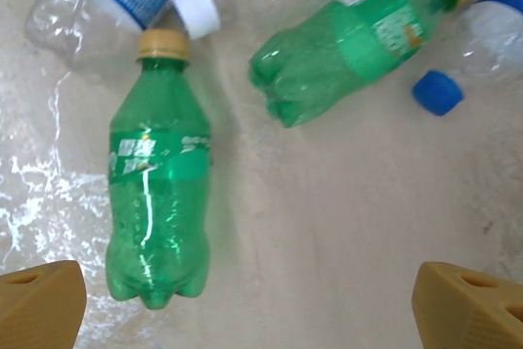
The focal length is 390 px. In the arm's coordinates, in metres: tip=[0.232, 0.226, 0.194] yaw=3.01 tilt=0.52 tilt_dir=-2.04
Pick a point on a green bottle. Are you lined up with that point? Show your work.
Green bottle: pixel (158, 192)
Spot straight below the gripper: (207, 202)
Error right in the picture ≈ -0.027 m
Error up in the picture ≈ 0.008 m
Picture right, in the arm's axes = (cos(yaw), sin(yaw)) = (cos(3.01), sin(3.01)) = (-0.991, 0.131)
Picture up, in the arm's axes = (-sin(yaw), cos(yaw)) = (-0.131, -0.991)
Move = error right × picture right + error up × picture up = -0.027 × (-0.991, 0.131) + 0.008 × (-0.131, -0.991) = (0.026, -0.011) m
Target = tip + move = (0.232, 0.226) + (0.026, -0.011) = (0.258, 0.215) m
Distance to move = √(0.026² + (-0.011)²) = 0.028 m
Lined up (within 0.02 m)? 0.028 ≥ 0.02, so no
